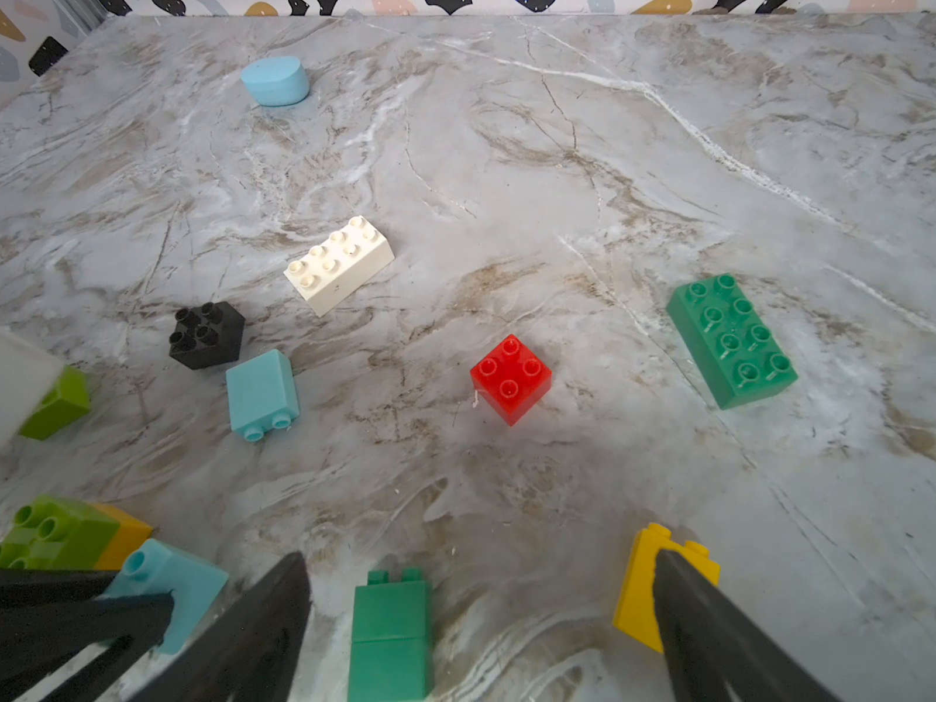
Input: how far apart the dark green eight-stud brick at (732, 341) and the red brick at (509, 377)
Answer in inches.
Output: 4.5 inches.
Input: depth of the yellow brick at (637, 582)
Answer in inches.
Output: 6.4 inches.
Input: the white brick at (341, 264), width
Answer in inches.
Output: 1.4 inches.
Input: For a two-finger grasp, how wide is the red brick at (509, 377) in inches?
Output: 1.3 inches.
